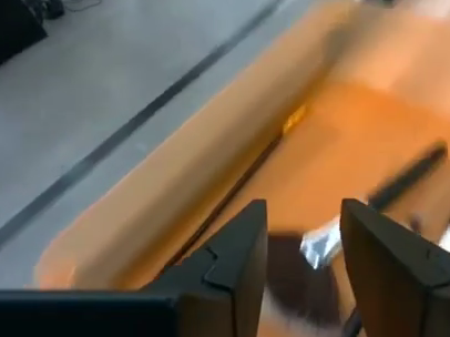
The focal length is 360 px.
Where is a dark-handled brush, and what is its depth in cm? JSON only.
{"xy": [300, 296], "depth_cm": 18.5}
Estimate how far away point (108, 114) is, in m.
1.69
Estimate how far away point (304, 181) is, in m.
0.25
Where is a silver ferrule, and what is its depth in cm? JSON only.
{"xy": [320, 245], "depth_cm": 20.2}
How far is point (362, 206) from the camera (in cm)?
9.9
